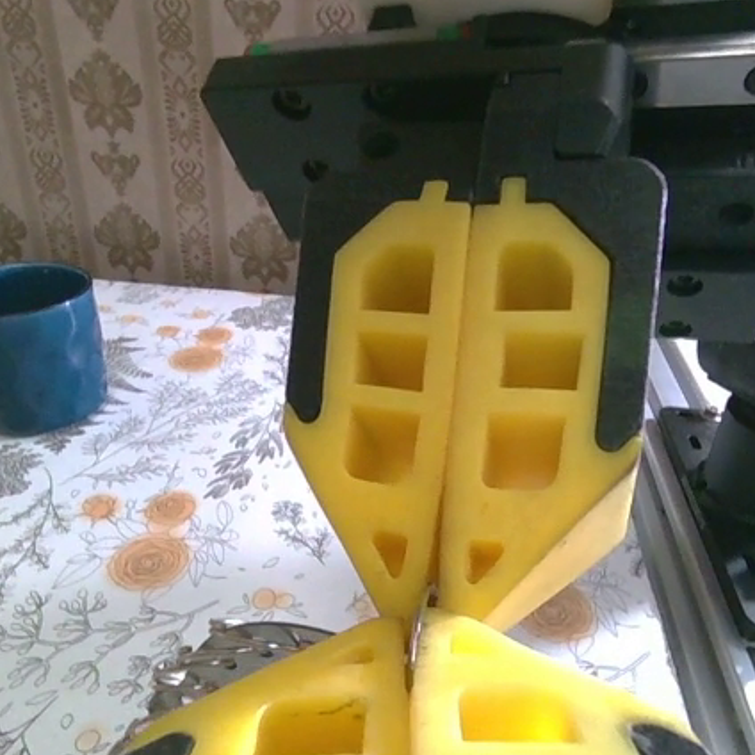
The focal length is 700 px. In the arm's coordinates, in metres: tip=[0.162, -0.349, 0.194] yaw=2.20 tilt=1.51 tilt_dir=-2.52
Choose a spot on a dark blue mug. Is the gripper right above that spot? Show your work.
Dark blue mug: at (22, 330)
Where the gripper would land: (411, 652)
Error right in the picture ≈ -0.215 m
Error up in the picture ≈ 0.295 m
Picture right, in the arm's axes = (cos(yaw), sin(yaw)) = (cos(2.20), sin(2.20)) = (-0.589, 0.808)
Picture up, in the arm's axes = (-sin(yaw), cos(yaw)) = (-0.808, -0.589)
Move = error right × picture right + error up × picture up = -0.215 × (-0.589, 0.808) + 0.295 × (-0.808, -0.589) = (-0.112, -0.347) m
New position = tip + move = (0.162, -0.349) + (-0.112, -0.347) = (0.050, -0.696) m
Distance to move = √((-0.112)² + (-0.347)²) = 0.365 m
Lined up (within 0.02 m)? 0.365 ≥ 0.02, so no
